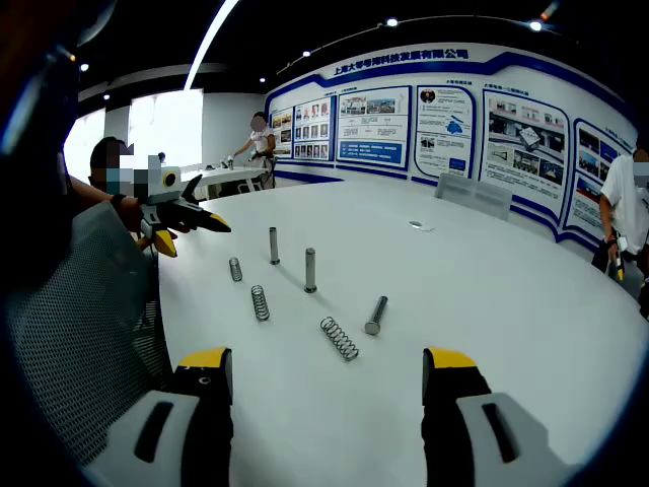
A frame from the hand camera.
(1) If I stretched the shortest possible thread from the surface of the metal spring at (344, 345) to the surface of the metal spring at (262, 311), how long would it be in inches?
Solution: 2.3
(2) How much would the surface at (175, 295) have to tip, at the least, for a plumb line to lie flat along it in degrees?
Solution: 90
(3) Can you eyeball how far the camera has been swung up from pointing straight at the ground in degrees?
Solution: 66
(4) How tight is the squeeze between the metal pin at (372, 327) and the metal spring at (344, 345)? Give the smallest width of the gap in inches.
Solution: 0.9
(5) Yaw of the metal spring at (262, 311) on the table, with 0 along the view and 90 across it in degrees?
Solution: 22
